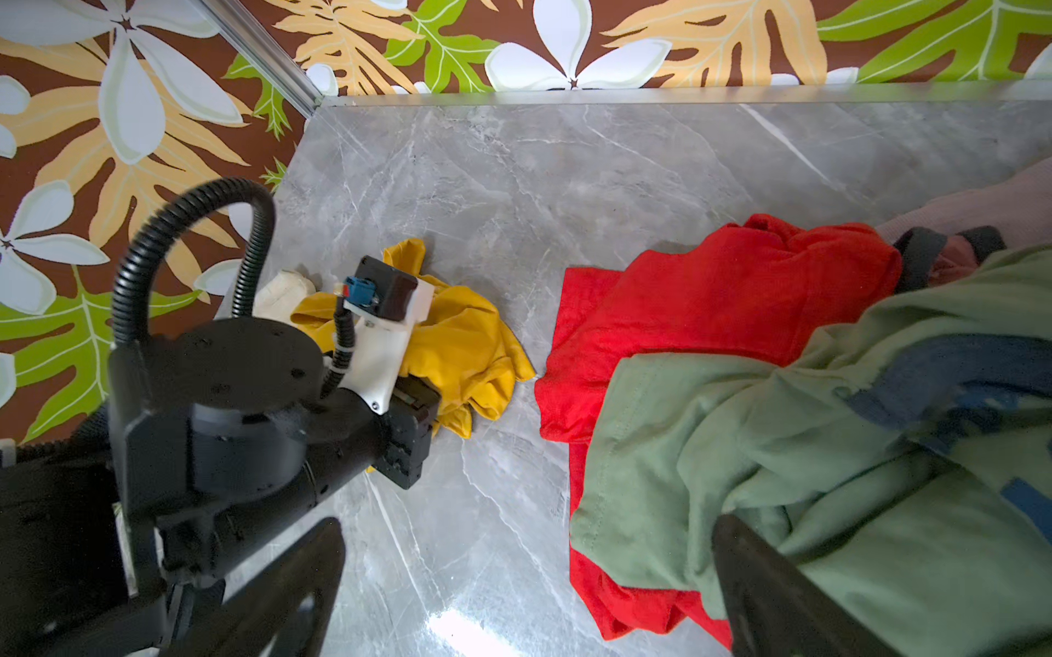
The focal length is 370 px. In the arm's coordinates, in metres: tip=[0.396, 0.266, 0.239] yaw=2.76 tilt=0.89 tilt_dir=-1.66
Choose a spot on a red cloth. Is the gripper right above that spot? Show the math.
Red cloth: at (739, 297)
Spot straight below the gripper: (605, 501)
Offset right in the picture ~ 0.101 m
Offset up in the picture ~ 0.120 m
Picture right, in the arm's axes = (cos(yaw), sin(yaw)) = (cos(2.76), sin(2.76)) = (-0.928, 0.372)
Picture up, in the arm's axes = (-sin(yaw), cos(yaw)) = (-0.372, -0.928)
Move = offset right * picture right + offset up * picture up = 0.101 * (-0.928, 0.372) + 0.120 * (-0.372, -0.928) = (-0.138, -0.074) m
New position = tip + move = (0.396, 0.266) + (-0.138, -0.074) = (0.258, 0.192) m
Length of the move = sqrt((-0.138)**2 + (-0.074)**2) = 0.157 m
Lined up (within 0.02 m)? 0.157 >= 0.02, so no
